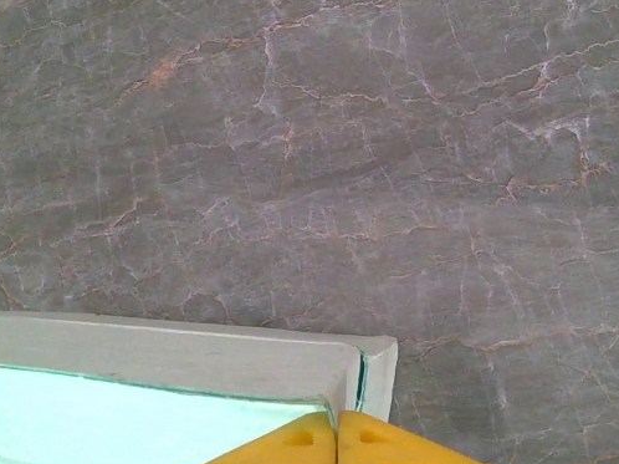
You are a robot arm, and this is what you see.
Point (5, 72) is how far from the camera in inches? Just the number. 11.9
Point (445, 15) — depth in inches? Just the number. 9.4
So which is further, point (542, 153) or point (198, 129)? point (198, 129)
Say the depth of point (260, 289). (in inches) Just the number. 9.2
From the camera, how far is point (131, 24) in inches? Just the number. 11.2
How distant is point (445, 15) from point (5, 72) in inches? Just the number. 10.1
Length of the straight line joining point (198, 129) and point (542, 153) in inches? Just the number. 6.7
